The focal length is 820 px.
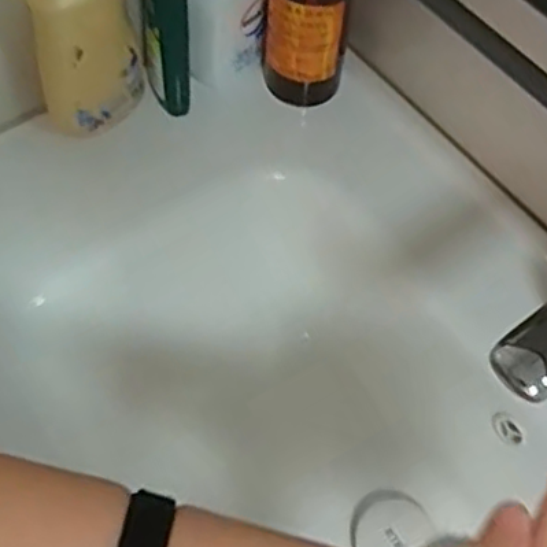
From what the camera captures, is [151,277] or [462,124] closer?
[151,277]

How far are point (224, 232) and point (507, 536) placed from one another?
41.0 centimetres

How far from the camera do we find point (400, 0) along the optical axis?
737mm

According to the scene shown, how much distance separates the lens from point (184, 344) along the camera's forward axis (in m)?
0.73

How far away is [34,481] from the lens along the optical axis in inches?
14.02

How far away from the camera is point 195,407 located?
740 millimetres

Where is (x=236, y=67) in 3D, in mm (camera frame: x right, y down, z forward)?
(-34, -189, 743)

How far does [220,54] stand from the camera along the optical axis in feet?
2.41

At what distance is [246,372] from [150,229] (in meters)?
0.15

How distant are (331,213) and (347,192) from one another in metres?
0.02

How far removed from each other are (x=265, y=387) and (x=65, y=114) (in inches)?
11.40

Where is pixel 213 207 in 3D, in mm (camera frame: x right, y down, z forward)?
(-53, -58, 721)

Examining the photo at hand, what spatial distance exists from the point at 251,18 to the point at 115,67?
0.12 meters

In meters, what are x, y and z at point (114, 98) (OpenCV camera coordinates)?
(-0.138, -0.152, 0.706)

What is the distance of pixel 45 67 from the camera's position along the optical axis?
638 mm

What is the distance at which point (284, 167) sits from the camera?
0.73 m

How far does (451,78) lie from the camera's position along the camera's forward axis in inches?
30.33

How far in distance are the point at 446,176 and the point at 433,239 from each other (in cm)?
5.7

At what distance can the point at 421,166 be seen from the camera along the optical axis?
710mm
